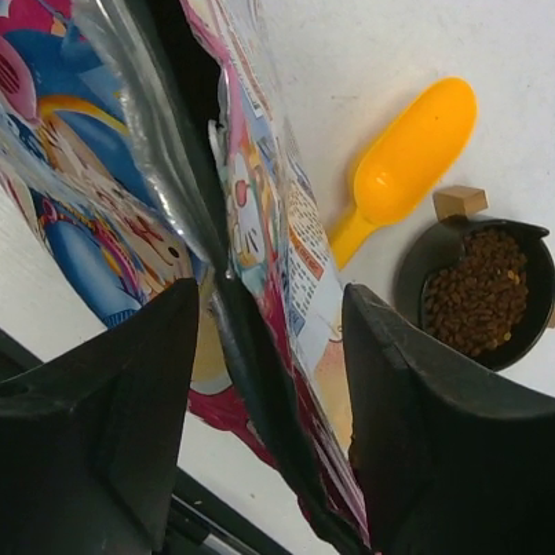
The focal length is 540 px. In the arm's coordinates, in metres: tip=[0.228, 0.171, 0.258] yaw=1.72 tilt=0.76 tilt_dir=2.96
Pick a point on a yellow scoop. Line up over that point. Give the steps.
Yellow scoop: at (419, 145)
Where the gripper would land: (270, 290)
Gap right in the picture ≈ 0.176 m
Gap up in the picture ≈ 0.035 m
Picture right, in the arm's axes = (cos(yaw), sin(yaw)) = (cos(1.72), sin(1.72)) = (-0.149, 0.989)
Picture up, in the arm's axes = (-sin(yaw), cos(yaw)) = (-0.989, -0.149)
Move = gap right × picture right + gap up × picture up = 0.176 × (-0.149, 0.989) + 0.035 × (-0.989, -0.149) = (-0.061, 0.169) m
Goal = tip + move = (0.228, 0.171) + (-0.061, 0.169) = (0.167, 0.340) m
Distance to move = √((-0.061)² + 0.169²) = 0.180 m
Lined up to begin with (within 0.02 m)? 0.180 ≥ 0.02, so no
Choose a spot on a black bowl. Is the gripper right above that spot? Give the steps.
Black bowl: at (438, 251)
Where the gripper would land: (270, 290)
Gap right in the picture ≈ 0.197 m
Gap up in the picture ≈ -0.046 m (as if seen from straight overhead; perspective puts the point's pixel above the landing spot)
Picture right, in the arm's axes = (cos(yaw), sin(yaw)) = (cos(1.72), sin(1.72)) = (-0.149, 0.989)
Picture up, in the arm's axes = (-sin(yaw), cos(yaw)) = (-0.989, -0.149)
Move = gap right × picture right + gap up × picture up = 0.197 × (-0.149, 0.989) + (-0.046) × (-0.989, -0.149) = (0.016, 0.202) m
Goal = tip + move = (0.228, 0.171) + (0.016, 0.202) = (0.244, 0.373) m
Distance to move = √(0.016² + 0.202²) = 0.203 m
Lined up (within 0.02 m)? 0.203 ≥ 0.02, so no
